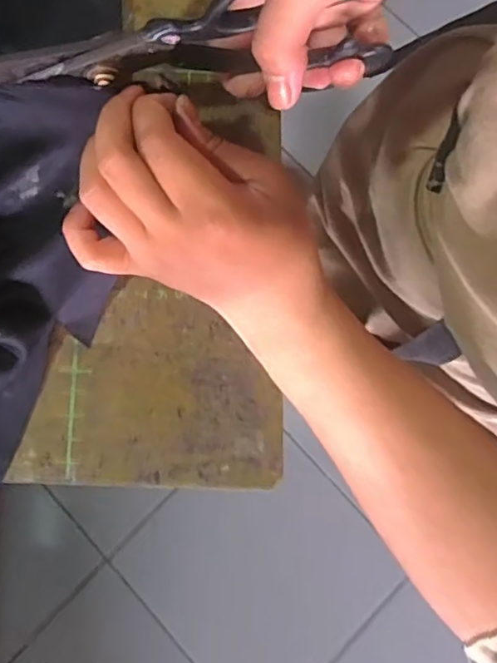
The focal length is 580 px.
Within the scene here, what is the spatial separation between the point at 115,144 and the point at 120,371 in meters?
0.120

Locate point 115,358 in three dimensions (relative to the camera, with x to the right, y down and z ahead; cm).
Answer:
(-6.5, 0.9, 28.7)

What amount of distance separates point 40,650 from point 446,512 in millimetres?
1054

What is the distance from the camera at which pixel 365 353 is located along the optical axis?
0.273 m

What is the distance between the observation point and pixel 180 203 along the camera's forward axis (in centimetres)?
20.8

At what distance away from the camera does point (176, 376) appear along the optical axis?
0.961ft

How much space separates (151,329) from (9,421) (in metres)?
0.079

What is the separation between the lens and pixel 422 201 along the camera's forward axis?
1.159 ft

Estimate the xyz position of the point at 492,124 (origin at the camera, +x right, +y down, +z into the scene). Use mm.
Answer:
(109, -96, 264)

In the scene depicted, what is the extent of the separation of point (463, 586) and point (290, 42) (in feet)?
0.771

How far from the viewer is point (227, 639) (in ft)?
4.468

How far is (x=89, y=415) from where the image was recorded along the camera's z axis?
28.9 cm

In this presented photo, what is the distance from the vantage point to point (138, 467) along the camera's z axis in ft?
0.960

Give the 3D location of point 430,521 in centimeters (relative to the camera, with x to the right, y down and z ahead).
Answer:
(7.3, 7.1, 28.8)

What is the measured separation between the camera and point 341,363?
0.264m

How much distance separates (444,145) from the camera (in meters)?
0.341
